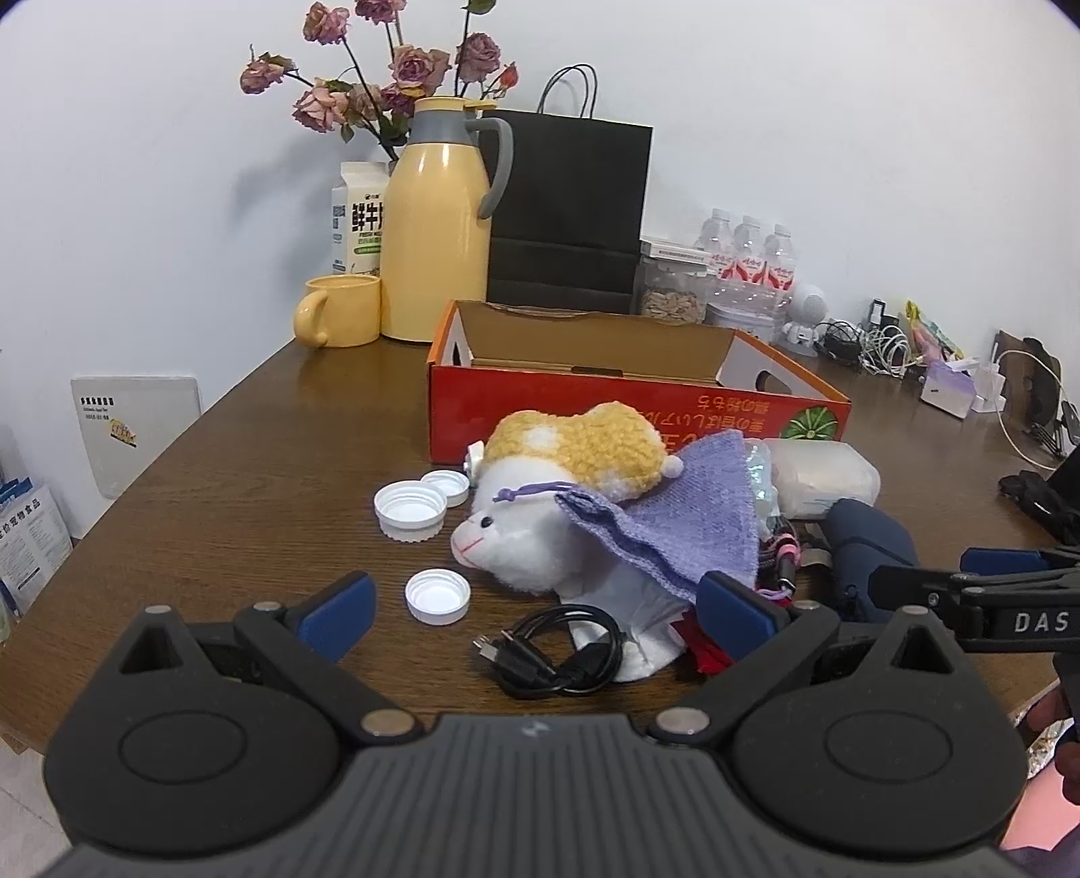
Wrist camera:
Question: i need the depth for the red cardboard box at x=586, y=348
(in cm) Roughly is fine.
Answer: 54 centimetres

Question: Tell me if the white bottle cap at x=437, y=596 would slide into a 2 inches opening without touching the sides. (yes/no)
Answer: Yes

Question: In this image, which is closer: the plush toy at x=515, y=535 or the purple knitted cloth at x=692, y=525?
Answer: The plush toy

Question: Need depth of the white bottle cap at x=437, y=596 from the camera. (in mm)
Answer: 225 millimetres

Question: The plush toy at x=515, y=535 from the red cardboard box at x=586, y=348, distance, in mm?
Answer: 361 millimetres

